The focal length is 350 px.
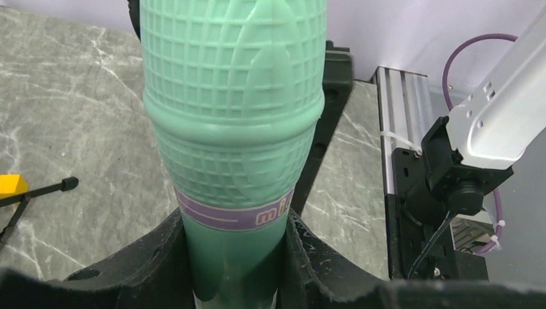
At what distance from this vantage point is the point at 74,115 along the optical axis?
480mm

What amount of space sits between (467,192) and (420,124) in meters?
0.247

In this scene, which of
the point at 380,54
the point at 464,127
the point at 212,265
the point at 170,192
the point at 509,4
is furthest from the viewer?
the point at 380,54

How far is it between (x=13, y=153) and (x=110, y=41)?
25.0 centimetres

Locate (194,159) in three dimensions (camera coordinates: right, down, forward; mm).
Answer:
(-18, 1, 77)

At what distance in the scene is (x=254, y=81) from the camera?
0.068m

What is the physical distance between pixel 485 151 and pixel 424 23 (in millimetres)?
333

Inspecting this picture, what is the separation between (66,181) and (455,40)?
2.062ft

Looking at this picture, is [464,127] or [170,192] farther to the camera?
[170,192]

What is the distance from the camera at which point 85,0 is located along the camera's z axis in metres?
0.606

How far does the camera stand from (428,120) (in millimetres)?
598

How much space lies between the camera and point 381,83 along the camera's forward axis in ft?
2.073

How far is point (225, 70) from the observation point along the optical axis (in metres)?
0.066

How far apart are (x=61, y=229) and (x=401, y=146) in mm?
481

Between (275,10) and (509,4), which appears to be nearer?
(275,10)

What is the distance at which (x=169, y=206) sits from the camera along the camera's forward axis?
1.393 feet

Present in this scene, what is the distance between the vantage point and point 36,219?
384mm

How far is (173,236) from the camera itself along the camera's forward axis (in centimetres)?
10.1

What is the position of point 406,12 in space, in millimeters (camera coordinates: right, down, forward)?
(212, -226, 578)

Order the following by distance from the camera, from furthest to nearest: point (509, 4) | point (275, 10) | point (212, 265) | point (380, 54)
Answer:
point (380, 54), point (509, 4), point (212, 265), point (275, 10)

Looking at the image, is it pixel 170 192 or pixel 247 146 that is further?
pixel 170 192

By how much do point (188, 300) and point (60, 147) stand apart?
42.2 cm

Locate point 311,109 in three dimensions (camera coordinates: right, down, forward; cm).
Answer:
(0.9, -1.0, 8.0)
